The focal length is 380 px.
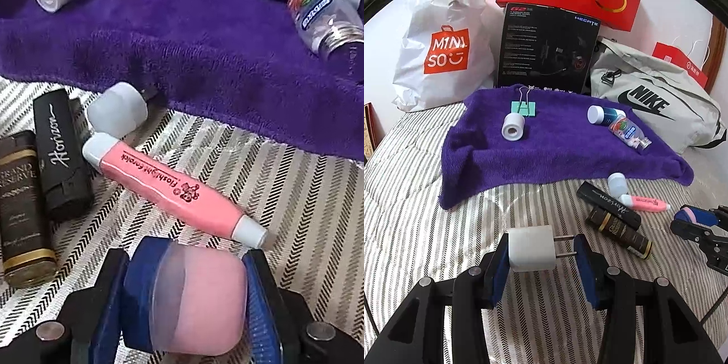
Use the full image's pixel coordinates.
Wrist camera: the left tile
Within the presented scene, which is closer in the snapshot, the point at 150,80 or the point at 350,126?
the point at 350,126

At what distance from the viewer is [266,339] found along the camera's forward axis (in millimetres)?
78

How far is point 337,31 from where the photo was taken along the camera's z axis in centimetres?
17.6

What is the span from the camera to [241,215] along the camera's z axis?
0.459 ft

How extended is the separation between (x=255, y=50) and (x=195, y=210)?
119 millimetres

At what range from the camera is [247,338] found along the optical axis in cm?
12.0

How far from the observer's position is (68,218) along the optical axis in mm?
154

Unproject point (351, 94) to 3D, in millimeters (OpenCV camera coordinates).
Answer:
(69, -35, 139)

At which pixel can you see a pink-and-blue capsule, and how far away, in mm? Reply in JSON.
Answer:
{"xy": [191, 306], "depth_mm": 99}

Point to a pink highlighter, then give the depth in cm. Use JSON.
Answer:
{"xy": [172, 192], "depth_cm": 14.8}

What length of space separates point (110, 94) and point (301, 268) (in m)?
0.113

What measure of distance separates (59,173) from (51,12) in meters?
0.172

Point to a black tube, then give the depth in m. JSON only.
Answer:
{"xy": [60, 156], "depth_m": 0.161}

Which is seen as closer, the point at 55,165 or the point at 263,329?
the point at 263,329

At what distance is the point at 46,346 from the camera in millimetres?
69

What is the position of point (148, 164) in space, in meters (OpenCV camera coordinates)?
(-0.014, -0.007, 0.155)

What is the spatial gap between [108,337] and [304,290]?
8.0cm

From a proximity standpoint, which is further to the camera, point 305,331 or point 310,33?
point 310,33

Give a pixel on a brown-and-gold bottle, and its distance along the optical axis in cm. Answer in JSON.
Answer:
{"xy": [22, 217], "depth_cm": 14.2}

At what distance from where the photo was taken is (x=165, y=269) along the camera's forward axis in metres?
0.103

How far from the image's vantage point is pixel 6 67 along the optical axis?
208 mm
